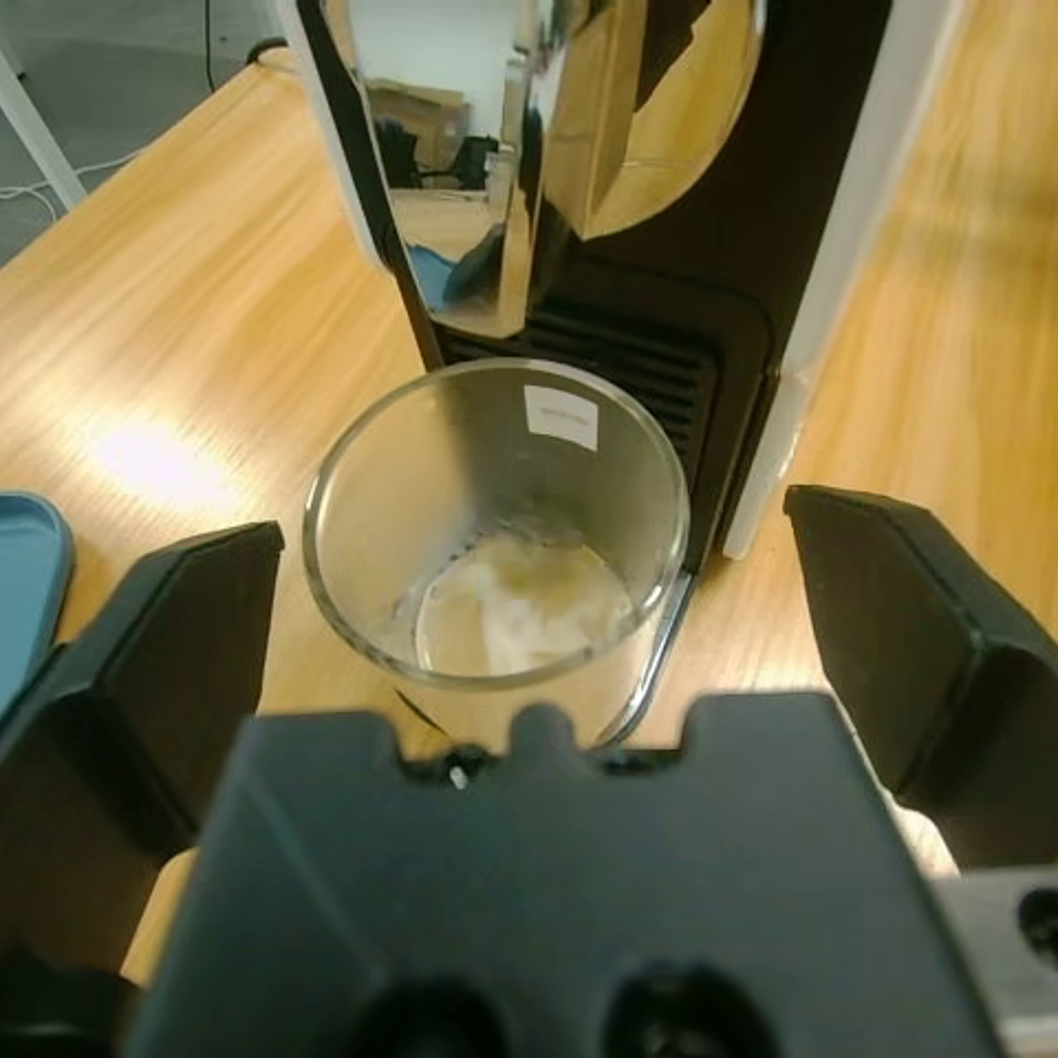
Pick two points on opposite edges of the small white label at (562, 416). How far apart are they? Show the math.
Real size ≈ 1.6 cm
Opposite edges: (528, 406), (596, 427)
Apparent size = √((596 - 528)² + (427 - 406)²) = 71 px
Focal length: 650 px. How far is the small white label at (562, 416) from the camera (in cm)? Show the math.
Depth = focal length × real size / apparent size = 650 × 1.6 / 71 = 14.6 cm
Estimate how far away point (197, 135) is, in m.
0.408
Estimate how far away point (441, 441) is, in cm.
15.0
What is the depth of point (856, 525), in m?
0.097
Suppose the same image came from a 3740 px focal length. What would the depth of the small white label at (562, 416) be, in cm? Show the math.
Depth = focal length × real size / apparent size = 3740 × 1.6 / 71 = 84.3 cm
